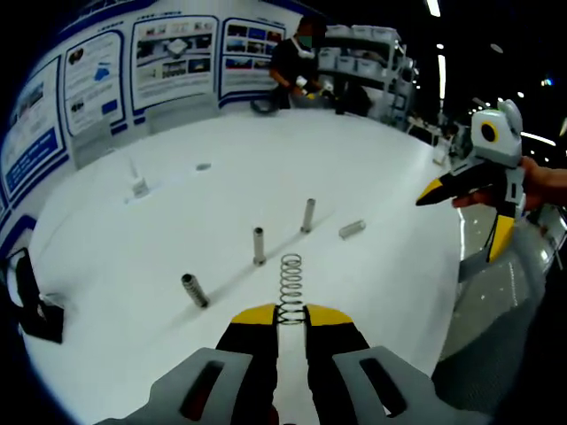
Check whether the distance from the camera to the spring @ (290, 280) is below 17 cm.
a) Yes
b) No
b)

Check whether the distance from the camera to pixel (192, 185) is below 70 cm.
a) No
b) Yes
b)

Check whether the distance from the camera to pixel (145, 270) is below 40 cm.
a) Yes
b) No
a)

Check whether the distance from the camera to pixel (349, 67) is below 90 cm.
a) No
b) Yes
a)

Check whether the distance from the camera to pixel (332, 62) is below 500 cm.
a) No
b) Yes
b)

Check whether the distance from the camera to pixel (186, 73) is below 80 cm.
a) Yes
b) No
b)

